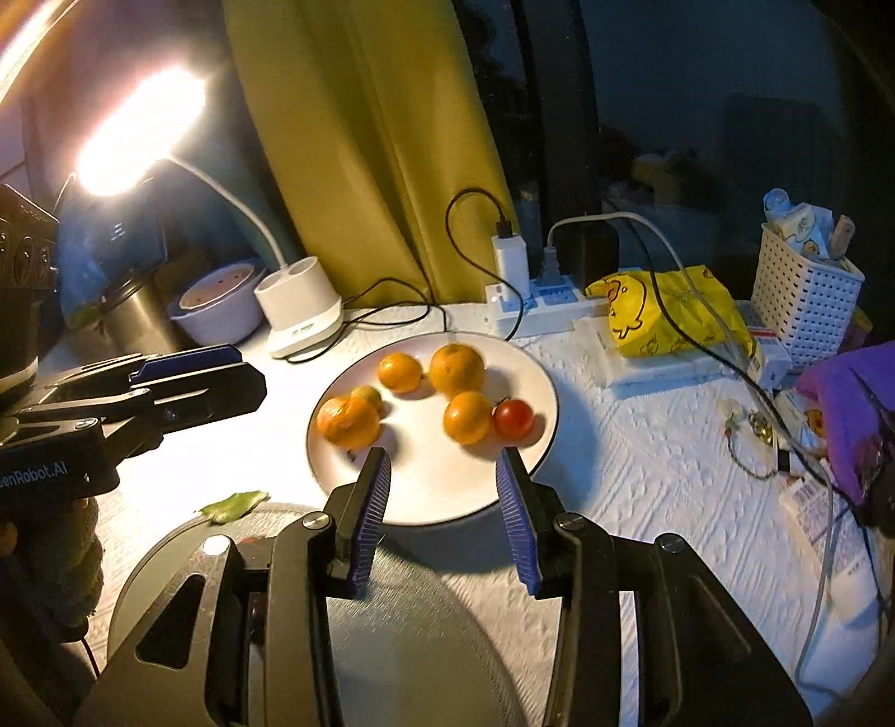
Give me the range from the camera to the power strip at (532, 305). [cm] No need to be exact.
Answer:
Depth: 32 cm.
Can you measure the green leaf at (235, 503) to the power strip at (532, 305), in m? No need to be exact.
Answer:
Close to 0.32 m.
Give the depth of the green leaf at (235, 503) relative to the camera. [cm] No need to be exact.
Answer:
Roughly 22 cm from the viewpoint.
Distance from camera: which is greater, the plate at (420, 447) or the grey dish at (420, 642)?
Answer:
The plate is the more distant one.
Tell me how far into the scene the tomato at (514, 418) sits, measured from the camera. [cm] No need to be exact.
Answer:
About 22 cm.
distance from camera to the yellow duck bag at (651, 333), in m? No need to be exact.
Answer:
Maybe 0.22 m.
